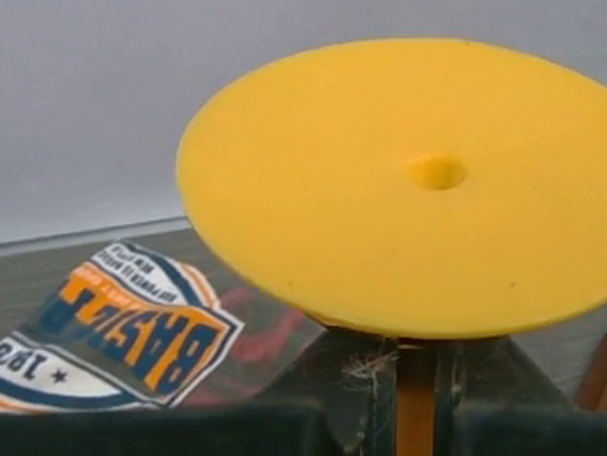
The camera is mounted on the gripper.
- Measured from the camera, is point [343, 182] farther than point [194, 303]?
= no
- Distance of point [450, 374] from the lens? (in cm) Leave out the unit.
= 9.1
- I need to know: is point [184, 60] over 57 cm from the camera?
= no
- For this image, determine the depth of point [238, 242]. (in cm) Leave out the unit.
= 10.2
- At what distance from the camera does point [159, 213] appear? (in cm) Leave out the unit.
= 50.9
- How far off is point [485, 196] from whoever took this picture? (in cm) Leave out the unit.
= 10.4
- distance point [450, 374] and point [485, 196]
(in cm) Leave out the unit.
= 2.7
